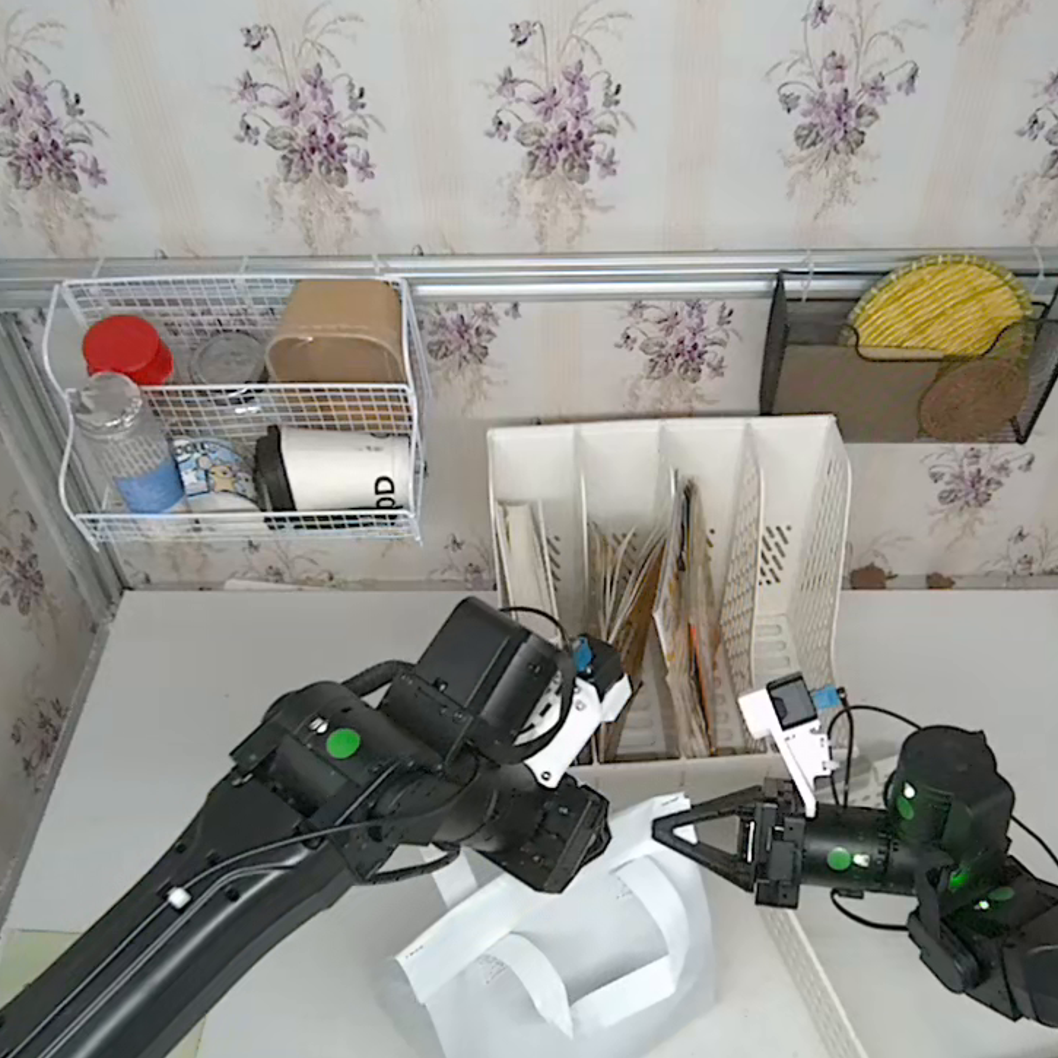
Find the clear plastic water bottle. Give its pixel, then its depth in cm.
(137, 464), 92.4 cm
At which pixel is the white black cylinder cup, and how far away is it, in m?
(294, 470), 0.936 m
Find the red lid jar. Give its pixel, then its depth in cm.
(132, 345), 93.3 cm
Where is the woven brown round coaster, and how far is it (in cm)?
(966, 402), 99.0 cm
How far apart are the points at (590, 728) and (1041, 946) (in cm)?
28.6
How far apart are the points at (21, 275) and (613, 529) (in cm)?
58.2
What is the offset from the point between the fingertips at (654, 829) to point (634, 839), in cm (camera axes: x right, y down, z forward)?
-1.4, 0.6, -0.6
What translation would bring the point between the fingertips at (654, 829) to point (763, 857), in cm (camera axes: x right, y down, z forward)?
7.0, 1.4, -3.4
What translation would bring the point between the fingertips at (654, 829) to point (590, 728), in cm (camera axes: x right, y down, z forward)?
-4.5, -7.4, -10.0
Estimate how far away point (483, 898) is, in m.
0.687
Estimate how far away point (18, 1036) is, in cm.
41.3
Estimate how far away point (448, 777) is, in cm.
51.6
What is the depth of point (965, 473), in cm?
117.2
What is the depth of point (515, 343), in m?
1.050
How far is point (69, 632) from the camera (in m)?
1.186
